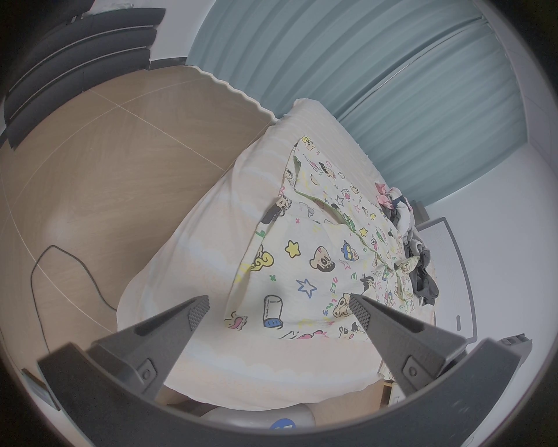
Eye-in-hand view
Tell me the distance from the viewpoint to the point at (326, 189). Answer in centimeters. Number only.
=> 32.1
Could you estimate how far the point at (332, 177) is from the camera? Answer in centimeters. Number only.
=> 37.6
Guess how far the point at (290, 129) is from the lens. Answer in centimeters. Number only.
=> 39.4
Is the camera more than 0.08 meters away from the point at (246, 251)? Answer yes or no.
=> Yes
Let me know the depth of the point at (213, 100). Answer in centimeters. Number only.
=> 91.7
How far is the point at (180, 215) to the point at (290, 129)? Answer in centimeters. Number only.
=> 48.7
